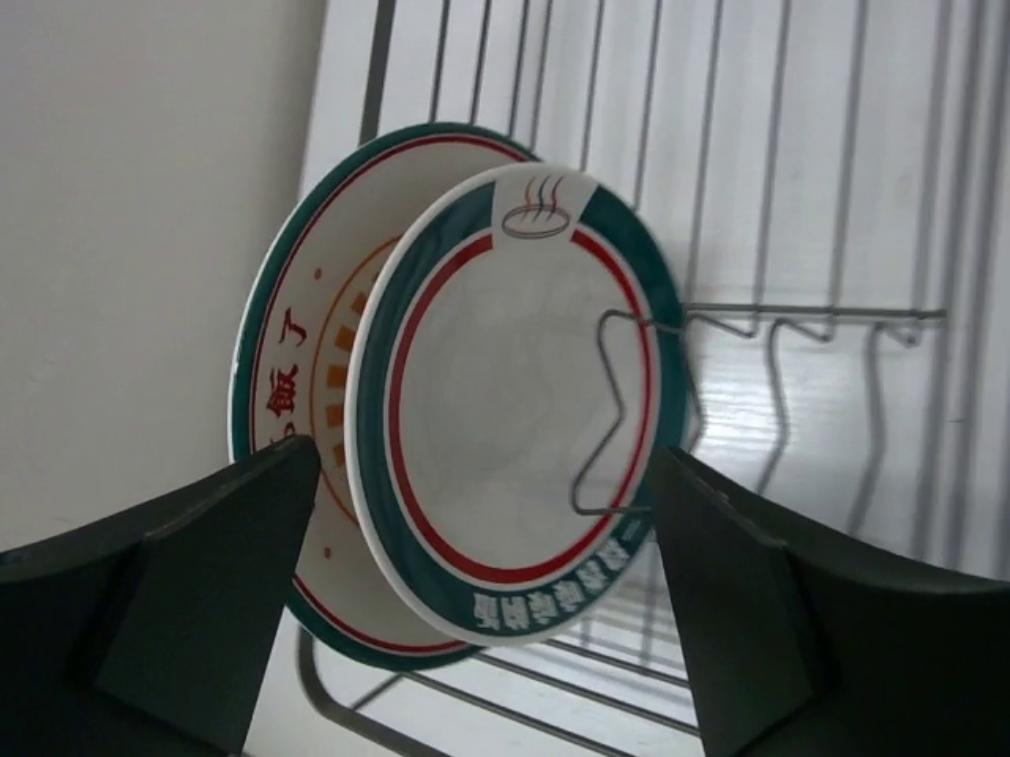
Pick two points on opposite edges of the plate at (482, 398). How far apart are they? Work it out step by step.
Actual span ≈ 17.2 cm
Edges: (438, 626), (588, 177)
Apparent span = sqrt((588 - 438)^2 + (626 - 177)^2) = 473 px
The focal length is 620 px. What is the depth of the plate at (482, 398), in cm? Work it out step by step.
Depth = focal length * actual span / apparent span = 620 * 17.2 / 473 = 22.5 cm
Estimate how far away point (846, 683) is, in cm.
6.4
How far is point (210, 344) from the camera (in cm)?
41.3
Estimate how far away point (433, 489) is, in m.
0.211
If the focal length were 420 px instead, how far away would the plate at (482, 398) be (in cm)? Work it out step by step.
Depth = focal length * actual span / apparent span = 420 * 17.2 / 473 = 15.3 cm
